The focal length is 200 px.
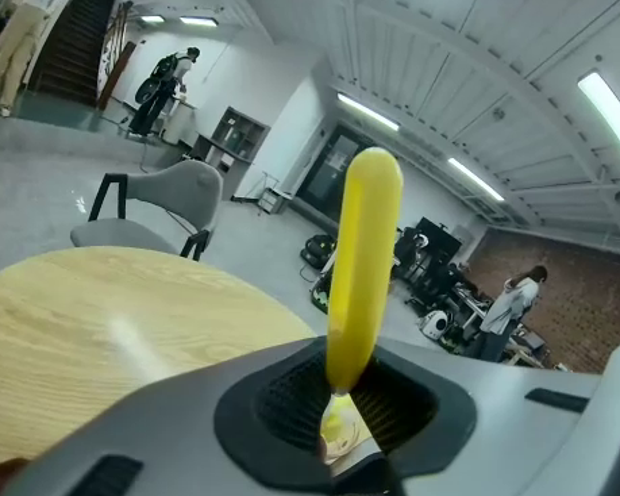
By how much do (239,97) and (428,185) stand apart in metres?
4.225

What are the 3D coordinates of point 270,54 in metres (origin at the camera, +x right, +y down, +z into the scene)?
(-0.749, -3.226, 2.626)

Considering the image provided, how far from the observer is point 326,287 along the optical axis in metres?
1.947

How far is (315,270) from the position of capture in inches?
106.45

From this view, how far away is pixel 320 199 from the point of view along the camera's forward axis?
4531mm

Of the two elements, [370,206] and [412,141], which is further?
[412,141]

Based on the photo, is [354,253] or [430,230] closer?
[354,253]

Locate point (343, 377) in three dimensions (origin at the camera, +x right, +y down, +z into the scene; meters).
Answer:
(0.014, 0.060, 0.085)

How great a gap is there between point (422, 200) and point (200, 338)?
16.055 ft

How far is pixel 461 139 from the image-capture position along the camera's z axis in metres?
2.609

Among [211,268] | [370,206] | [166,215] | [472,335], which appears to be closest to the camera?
[370,206]

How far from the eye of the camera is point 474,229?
3.990 metres

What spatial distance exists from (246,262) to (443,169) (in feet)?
13.524

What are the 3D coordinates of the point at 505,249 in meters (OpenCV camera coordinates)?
(4.255, 0.077, 3.310)

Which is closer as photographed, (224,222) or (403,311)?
(224,222)

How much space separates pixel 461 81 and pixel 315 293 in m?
2.926

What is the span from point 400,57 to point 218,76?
3065 mm

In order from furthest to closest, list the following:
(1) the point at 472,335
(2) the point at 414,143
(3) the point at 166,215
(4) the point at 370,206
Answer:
(2) the point at 414,143 → (1) the point at 472,335 → (3) the point at 166,215 → (4) the point at 370,206

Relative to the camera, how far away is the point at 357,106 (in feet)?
9.642

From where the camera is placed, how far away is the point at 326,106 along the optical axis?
12.033 feet

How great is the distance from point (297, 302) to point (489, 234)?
5.224 metres

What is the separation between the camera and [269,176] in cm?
365.8

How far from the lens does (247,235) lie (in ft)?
8.406
